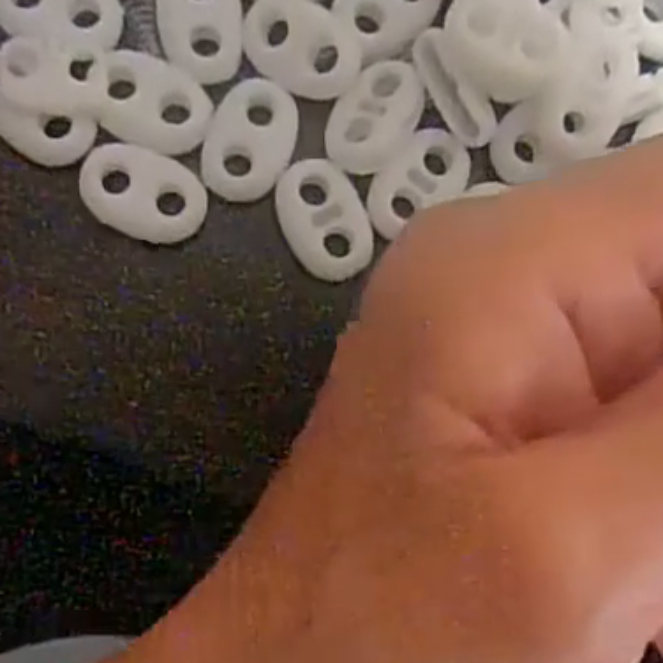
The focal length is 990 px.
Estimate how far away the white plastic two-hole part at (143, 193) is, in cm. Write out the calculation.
Edge pixels: (79, 170), (205, 219)
Actual size ≈ 2.4 cm
Size in the image = √((205 - 79)² + (219 - 170)²) = 135 px
Depth = focal length · actual size / size in the image = 990 · 2.4 / 135 = 17.6 cm
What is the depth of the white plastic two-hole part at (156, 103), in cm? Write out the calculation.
Edge pixels: (105, 79), (213, 113)
Actual size ≈ 2.0 cm
Size in the image = √((213 - 105)² + (113 - 79)²) = 113 px
Depth = focal length · actual size / size in the image = 990 · 2.0 / 113 = 17.5 cm
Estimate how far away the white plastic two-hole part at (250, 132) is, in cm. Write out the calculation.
Edge pixels: (249, 78), (249, 202)
Actual size ≈ 2.2 cm
Size in the image = 202 - 78 = 124 px
Depth = focal length · actual size / size in the image = 990 · 2.2 / 124 = 17.6 cm
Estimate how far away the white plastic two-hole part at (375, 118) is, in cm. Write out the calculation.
Edge pixels: (413, 67), (333, 162)
Actual size ≈ 2.3 cm
Size in the image = √((413 - 333)² + (162 - 67)²) = 124 px
Depth = focal length · actual size / size in the image = 990 · 2.3 / 124 = 18.4 cm
